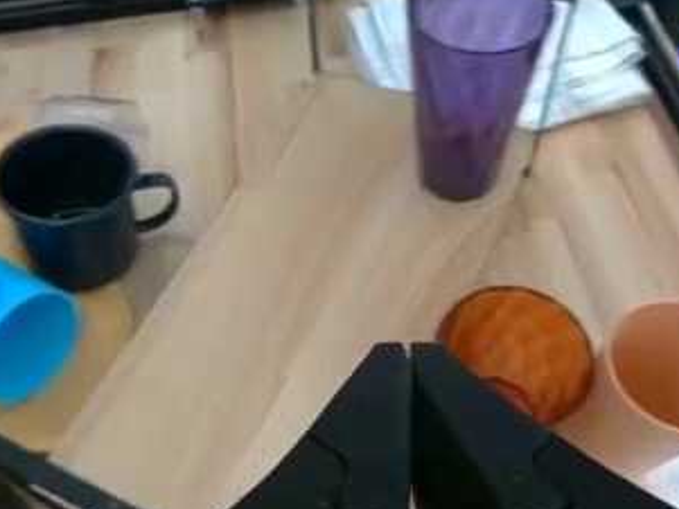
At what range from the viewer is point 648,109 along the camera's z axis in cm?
66.0

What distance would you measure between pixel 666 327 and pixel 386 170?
0.248 meters

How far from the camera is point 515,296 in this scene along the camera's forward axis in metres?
0.427

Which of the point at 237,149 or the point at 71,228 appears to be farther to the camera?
the point at 237,149

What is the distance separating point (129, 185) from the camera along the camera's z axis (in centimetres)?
52.5

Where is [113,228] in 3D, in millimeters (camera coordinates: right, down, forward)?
(-163, -19, 530)

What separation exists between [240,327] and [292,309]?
38 millimetres

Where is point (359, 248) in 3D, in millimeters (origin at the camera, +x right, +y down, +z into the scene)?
(15, -4, 535)

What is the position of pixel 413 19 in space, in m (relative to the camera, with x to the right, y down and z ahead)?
(0.045, -0.144, 0.443)

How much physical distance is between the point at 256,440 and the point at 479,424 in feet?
1.304

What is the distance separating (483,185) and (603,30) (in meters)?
0.255

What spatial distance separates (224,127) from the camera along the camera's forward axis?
0.670 metres

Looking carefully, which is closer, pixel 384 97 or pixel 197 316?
pixel 197 316

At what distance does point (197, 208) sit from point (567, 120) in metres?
0.337

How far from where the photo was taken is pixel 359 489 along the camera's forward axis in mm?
64

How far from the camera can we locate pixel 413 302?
1.663 ft

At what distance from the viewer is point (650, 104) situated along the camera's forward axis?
0.663 m

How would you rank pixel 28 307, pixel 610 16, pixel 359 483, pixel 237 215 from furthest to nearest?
pixel 610 16, pixel 237 215, pixel 28 307, pixel 359 483

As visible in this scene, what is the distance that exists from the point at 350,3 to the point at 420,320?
1.341ft

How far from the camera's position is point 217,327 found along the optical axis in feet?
1.654

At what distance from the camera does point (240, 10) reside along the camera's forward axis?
76.4cm

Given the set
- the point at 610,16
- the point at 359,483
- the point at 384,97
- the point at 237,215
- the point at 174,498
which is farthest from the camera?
the point at 610,16

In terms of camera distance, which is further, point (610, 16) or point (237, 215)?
point (610, 16)
